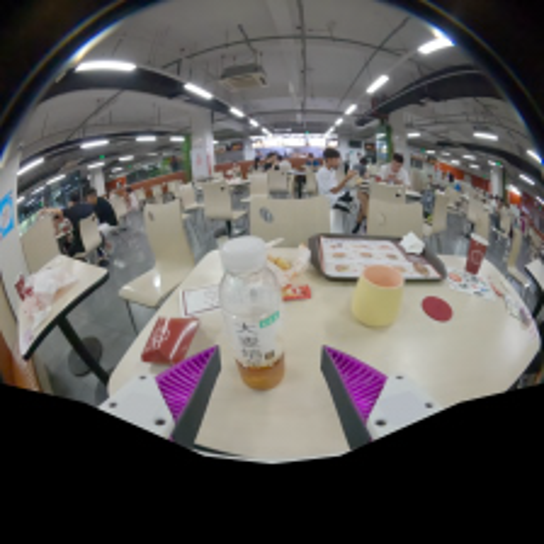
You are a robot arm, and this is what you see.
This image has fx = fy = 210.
Distance of pixel x=258, y=346 from the lens in metres? Digits only.
=> 0.218
Would pixel x=280, y=338 be more than 0.1 m from the camera in this shot? (Y/N)
=> Y
Could you tell me how far apart pixel x=307, y=346 and pixel x=163, y=384 really are in metres? Digits only.
=> 0.281
